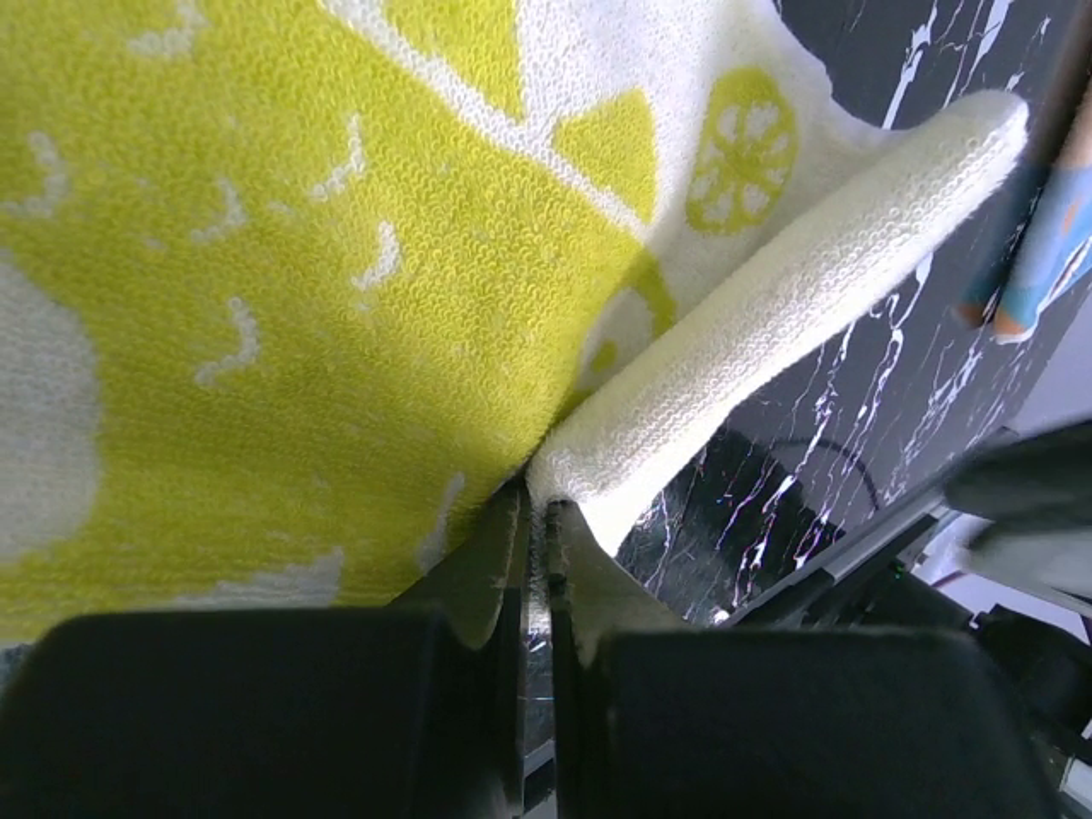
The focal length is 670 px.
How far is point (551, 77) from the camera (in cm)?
9.6
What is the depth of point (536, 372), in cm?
12.1
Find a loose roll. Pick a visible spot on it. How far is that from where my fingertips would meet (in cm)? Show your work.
Where the fingertips would meet: pixel (539, 502), depth ≈ 14.9 cm
Loose roll: pixel (802, 290), depth ≈ 12.9 cm
Forward = object depth − fingertip depth = 12.9 − 14.9 = -2.0 cm
Right of the fingertips ≈ 5.1 cm
Down from the fingertips ≈ -4.4 cm
Straight-line distance = √(forward² + right² + down²) = √((-2.0)² + 5.1² + (-4.4)²) = 7.0 cm
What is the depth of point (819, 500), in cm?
32.7
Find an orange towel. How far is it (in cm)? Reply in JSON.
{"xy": [1045, 256], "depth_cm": 33.2}
